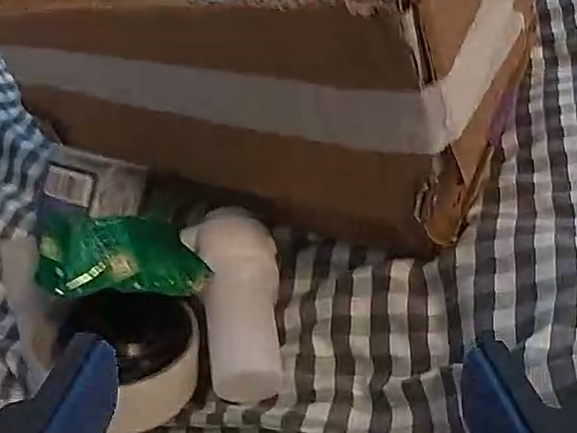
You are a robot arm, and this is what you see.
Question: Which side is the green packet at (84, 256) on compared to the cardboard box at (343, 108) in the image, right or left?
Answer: left

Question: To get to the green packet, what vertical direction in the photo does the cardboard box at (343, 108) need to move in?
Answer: down

